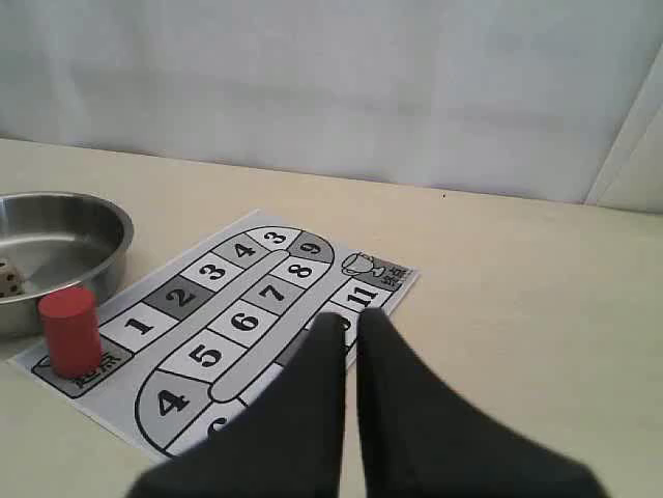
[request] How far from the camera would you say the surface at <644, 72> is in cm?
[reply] 60.7
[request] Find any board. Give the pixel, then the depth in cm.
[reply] <243, 321>, 43.2 centimeters
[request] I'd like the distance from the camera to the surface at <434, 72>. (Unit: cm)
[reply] 62.3
